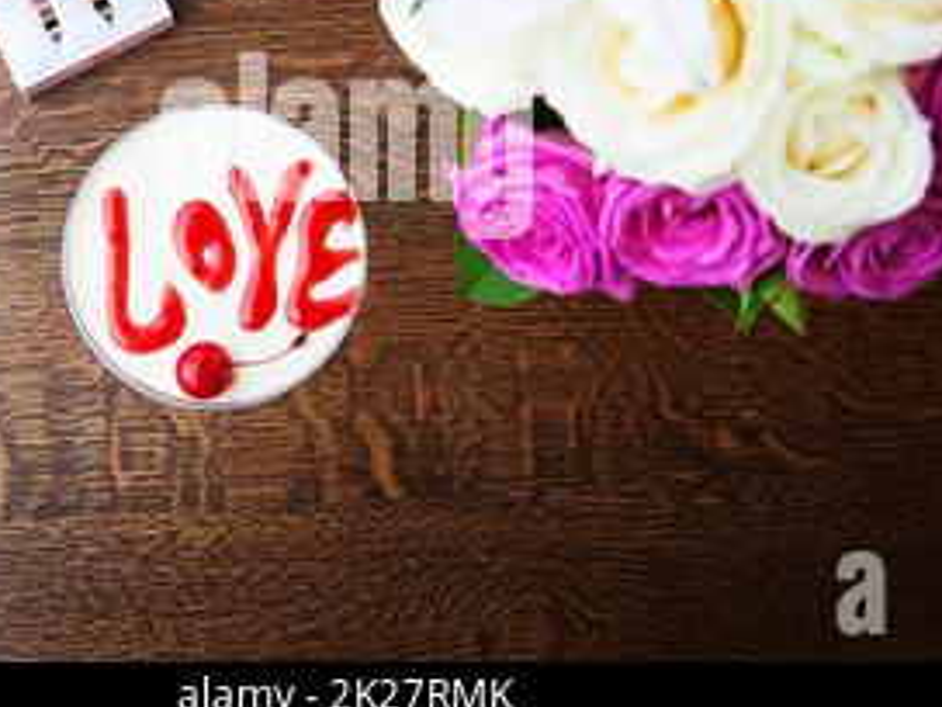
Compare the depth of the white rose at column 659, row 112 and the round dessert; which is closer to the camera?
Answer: The white rose
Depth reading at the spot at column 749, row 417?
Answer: 76.2 centimeters
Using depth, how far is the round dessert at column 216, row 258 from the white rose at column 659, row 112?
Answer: 27.7 centimeters
